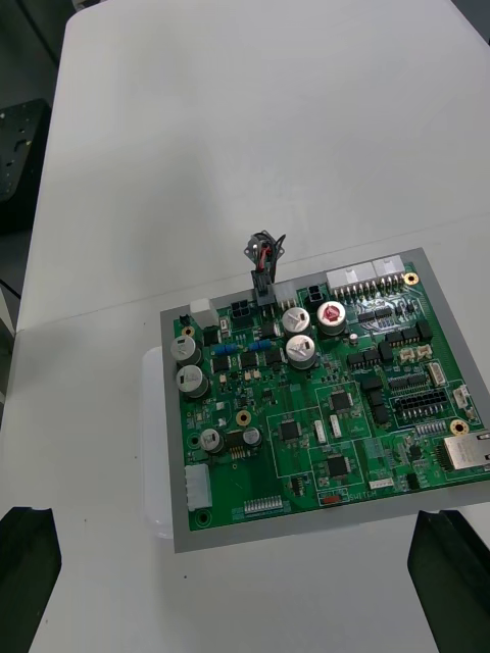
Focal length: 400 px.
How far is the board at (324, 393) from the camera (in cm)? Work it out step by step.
Real size ≈ 17.4 cm
Edges: (180, 421), (458, 369)
Size in the image = √((458 - 180)² + (421 - 369)²) = 283 px
Depth = focal length · real size / size in the image = 400 · 17.4 / 283 = 24.6 cm
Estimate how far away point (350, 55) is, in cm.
63.3
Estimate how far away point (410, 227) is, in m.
0.46
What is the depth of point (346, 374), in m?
0.25
